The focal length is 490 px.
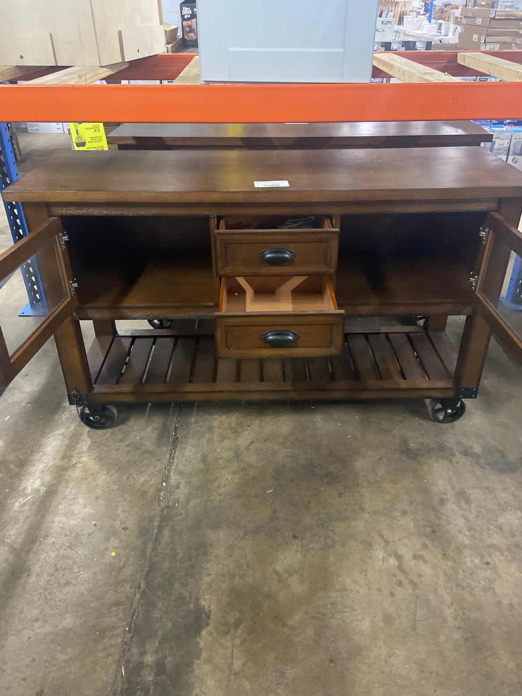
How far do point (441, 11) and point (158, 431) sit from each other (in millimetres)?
7764

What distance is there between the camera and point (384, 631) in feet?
4.27

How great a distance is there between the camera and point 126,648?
1.27 m

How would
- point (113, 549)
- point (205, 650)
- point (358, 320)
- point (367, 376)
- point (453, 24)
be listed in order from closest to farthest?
1. point (205, 650)
2. point (113, 549)
3. point (367, 376)
4. point (358, 320)
5. point (453, 24)

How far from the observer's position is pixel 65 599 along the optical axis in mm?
1376

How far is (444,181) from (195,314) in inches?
35.1

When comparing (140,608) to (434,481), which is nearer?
(140,608)

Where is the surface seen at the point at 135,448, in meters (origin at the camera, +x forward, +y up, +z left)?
(1.85, -0.38, 0.47)

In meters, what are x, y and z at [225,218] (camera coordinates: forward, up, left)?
(1.77, 0.47, 0.13)

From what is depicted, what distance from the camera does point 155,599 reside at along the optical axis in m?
1.38

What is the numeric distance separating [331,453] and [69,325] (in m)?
1.03

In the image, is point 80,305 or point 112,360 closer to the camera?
point 80,305

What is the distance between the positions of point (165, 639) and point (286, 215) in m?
1.38

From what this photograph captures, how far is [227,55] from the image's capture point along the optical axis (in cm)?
113

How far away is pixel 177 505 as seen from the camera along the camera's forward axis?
1.63 metres

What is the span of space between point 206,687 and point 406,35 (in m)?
6.14

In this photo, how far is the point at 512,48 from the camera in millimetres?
2891

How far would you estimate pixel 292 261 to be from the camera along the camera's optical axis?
151 centimetres

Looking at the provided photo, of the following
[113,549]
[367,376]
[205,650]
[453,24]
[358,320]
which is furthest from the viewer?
[453,24]

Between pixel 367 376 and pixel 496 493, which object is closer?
pixel 496 493

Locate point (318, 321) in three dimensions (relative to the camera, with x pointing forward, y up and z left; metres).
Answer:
(1.49, 0.08, -0.17)

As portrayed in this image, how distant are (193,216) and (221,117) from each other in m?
0.72

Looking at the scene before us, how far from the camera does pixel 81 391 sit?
180 centimetres
